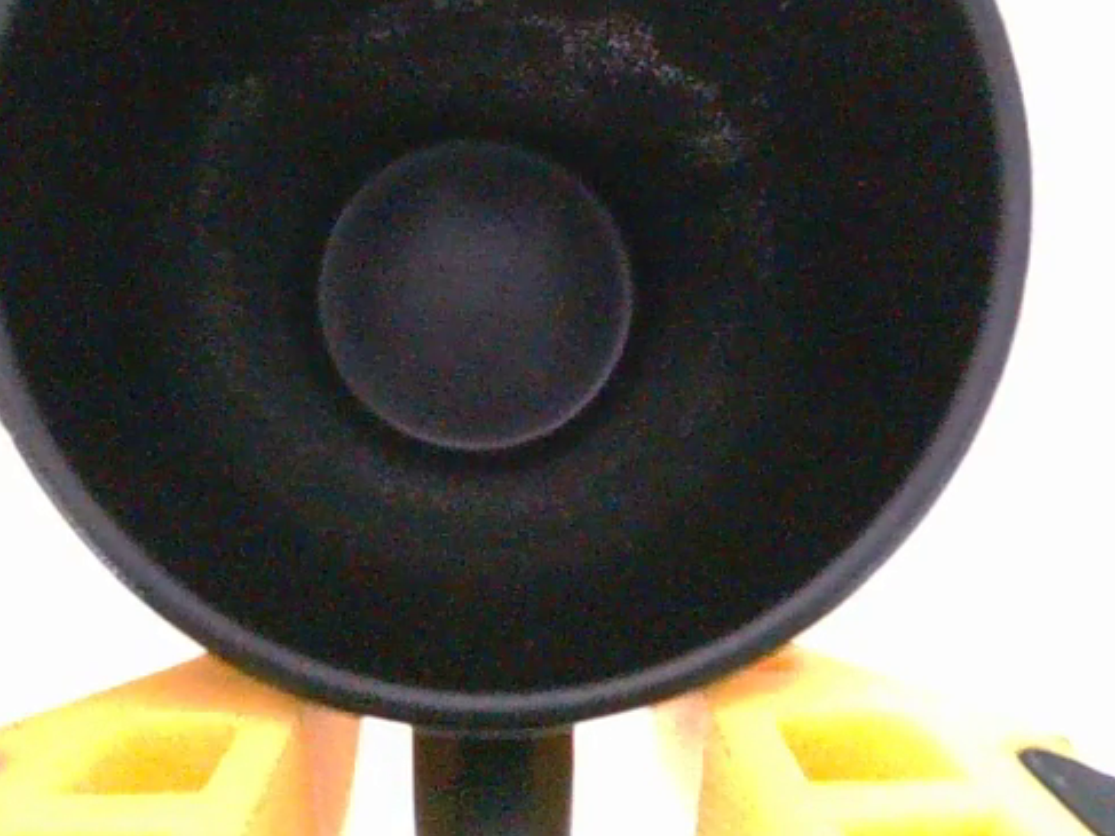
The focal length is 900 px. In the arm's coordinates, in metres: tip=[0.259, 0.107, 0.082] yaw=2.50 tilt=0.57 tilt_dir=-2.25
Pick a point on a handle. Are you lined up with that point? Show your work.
Handle: at (493, 795)
Going straight down, the gripper lands at: (507, 659)
Offset right in the image ≈ -0.002 m
Offset up in the image ≈ -0.011 m
Image right, in the arm's axes = (cos(yaw), sin(yaw)) = (cos(2.50), sin(2.50)) = (-0.801, 0.598)
Image up, in the arm's axes = (-sin(yaw), cos(yaw)) = (-0.598, -0.801)
Move = offset right * image right + offset up * image up = -0.002 * (-0.801, 0.598) + (-0.011) * (-0.598, -0.801) = (0.008, 0.008) m
New position = tip + move = (0.259, 0.107) + (0.008, 0.008) = (0.267, 0.115) m
Length of the move = sqrt(0.008^2 + 0.008^2) = 0.011 m
Lined up (within 0.02 m)? 0.011 < 0.02, so yes
